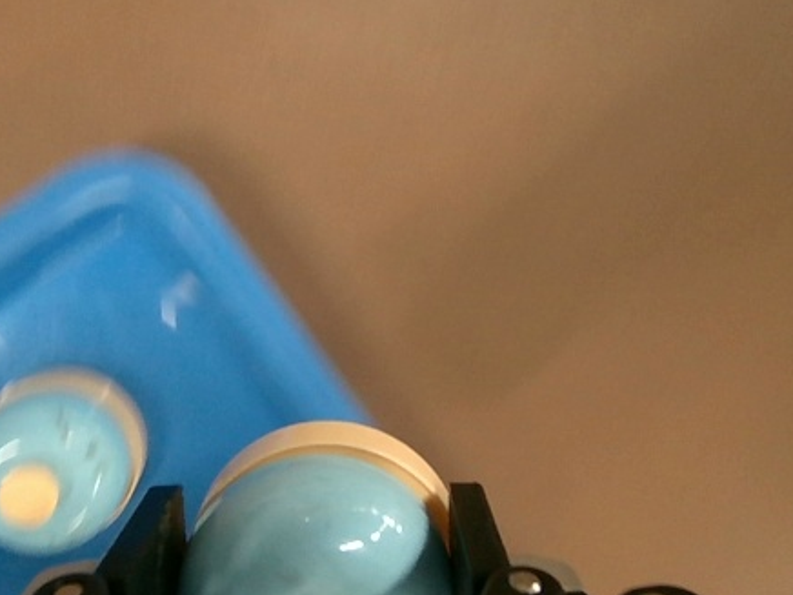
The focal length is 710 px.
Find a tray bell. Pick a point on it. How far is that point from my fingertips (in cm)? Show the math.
Where the fingertips would meet: at (314, 513), depth ≈ 16.4 cm
Tray bell: at (51, 457), depth ≈ 23.6 cm
Forward = object depth − fingertip depth = 23.6 − 16.4 = 7.2 cm
Right of the fingertips ≈ -9.3 cm
Down from the fingertips ≈ 0.8 cm
Distance = √(forward² + right² + down²) = √(7.2² + (-9.3)² + 0.8²) = 11.8 cm
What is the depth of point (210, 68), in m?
0.272
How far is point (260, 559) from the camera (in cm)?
13.4
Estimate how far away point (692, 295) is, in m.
0.308
